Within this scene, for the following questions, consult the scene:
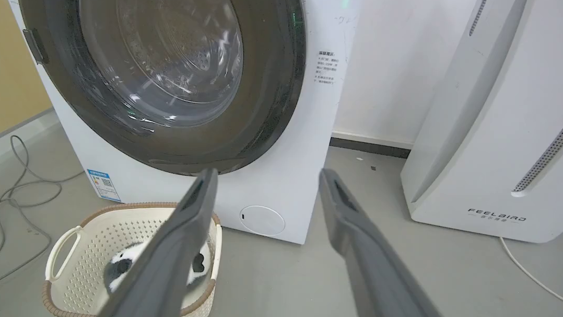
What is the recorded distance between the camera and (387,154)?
3.412 feet

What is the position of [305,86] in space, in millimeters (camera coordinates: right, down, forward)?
(38, -113, 407)

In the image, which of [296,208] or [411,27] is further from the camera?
[411,27]

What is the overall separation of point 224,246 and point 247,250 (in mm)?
60

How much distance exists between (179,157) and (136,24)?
0.25 meters

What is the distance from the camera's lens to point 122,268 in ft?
1.60

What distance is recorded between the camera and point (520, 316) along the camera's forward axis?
1.906 feet

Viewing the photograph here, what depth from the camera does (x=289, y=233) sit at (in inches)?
25.11

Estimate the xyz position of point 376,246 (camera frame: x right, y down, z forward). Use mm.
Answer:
(28, 26, 78)

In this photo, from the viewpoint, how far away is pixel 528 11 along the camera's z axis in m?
0.43

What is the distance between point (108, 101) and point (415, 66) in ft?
2.84

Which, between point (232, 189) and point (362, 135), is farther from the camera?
point (362, 135)

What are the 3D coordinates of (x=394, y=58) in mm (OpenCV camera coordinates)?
(360, -321, 846)

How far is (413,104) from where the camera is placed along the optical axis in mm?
910

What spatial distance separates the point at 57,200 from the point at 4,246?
0.573 ft

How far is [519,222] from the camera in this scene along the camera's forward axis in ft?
2.27

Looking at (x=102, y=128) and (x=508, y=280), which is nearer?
(x=102, y=128)

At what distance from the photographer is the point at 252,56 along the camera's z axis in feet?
1.22

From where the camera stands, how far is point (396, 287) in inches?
2.60

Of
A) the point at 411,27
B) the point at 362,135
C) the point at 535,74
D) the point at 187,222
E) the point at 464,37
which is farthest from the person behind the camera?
the point at 362,135

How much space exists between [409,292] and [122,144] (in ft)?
1.90

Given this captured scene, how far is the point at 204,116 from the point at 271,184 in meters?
0.20

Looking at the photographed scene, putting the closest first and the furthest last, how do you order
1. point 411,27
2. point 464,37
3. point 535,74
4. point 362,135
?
point 535,74
point 464,37
point 411,27
point 362,135
